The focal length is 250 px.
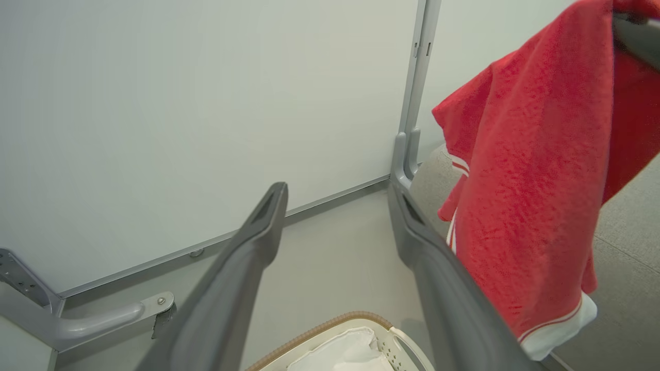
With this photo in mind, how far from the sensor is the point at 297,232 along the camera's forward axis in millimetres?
766

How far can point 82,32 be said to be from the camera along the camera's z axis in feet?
1.112

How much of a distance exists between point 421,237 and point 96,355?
2.420ft

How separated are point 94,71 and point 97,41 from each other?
46 millimetres

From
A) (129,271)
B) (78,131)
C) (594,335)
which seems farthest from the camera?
(129,271)

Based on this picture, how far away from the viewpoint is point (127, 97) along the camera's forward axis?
40.8 cm

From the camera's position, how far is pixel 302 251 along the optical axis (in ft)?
2.311

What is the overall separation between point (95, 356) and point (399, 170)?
0.910 metres

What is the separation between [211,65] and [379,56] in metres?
0.400

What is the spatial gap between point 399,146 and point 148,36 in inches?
27.10

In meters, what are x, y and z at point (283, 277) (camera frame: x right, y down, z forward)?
(-0.121, 0.259, 0.636)

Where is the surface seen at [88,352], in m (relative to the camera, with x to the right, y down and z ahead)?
(-0.503, 0.366, 0.479)

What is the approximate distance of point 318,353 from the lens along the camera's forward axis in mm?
410

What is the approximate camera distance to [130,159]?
456mm

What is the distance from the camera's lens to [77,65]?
0.354m

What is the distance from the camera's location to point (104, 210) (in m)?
0.473

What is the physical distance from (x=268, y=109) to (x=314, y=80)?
12.4 cm

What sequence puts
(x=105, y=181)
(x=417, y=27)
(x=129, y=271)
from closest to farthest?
(x=105, y=181) → (x=129, y=271) → (x=417, y=27)

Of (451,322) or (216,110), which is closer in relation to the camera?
(451,322)

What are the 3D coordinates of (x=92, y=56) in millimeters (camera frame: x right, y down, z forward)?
(-362, -183, 359)

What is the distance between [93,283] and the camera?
0.530 meters

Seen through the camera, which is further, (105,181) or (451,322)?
(105,181)

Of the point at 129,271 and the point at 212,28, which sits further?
the point at 129,271
